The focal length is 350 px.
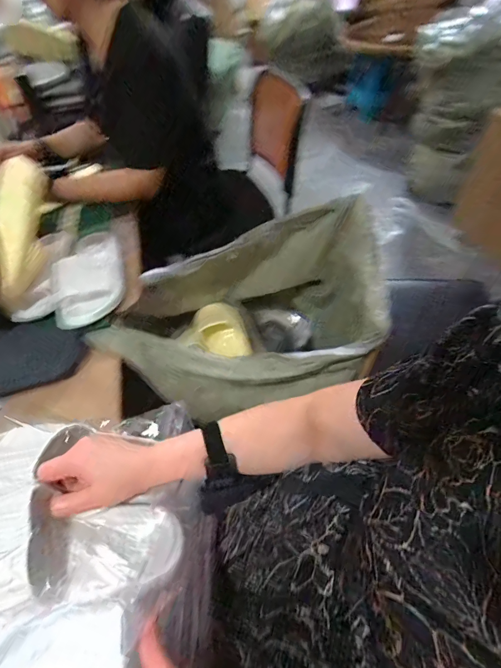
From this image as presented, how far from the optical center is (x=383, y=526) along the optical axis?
0.255 meters

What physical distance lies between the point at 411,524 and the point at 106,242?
771mm

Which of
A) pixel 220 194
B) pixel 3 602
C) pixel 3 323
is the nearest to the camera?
pixel 3 602

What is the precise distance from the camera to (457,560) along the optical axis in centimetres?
21.3

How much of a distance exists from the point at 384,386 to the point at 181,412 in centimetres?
27.7

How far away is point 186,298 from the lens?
3.151 feet

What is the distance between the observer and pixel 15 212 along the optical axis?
64.2cm

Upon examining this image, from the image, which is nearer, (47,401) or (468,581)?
(468,581)

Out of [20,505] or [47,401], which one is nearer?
[20,505]

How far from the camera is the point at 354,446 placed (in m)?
0.384

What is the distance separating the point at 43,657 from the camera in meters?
0.362

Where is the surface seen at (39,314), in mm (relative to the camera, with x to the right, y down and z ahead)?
(-385, -36, 635)

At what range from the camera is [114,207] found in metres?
1.030

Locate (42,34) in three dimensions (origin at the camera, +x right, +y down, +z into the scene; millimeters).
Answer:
(-969, -1397, 1624)

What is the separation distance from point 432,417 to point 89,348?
551 millimetres

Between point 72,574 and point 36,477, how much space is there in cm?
10.6

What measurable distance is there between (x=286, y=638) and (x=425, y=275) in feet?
6.540

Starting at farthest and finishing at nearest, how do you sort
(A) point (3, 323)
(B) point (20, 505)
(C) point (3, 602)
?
(A) point (3, 323) → (B) point (20, 505) → (C) point (3, 602)

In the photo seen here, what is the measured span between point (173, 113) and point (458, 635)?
1539mm

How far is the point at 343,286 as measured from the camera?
966 mm

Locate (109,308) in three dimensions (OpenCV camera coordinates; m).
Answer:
(-0.253, -0.047, 0.626)

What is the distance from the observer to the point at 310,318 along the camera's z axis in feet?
3.538

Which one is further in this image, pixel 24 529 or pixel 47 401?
pixel 47 401
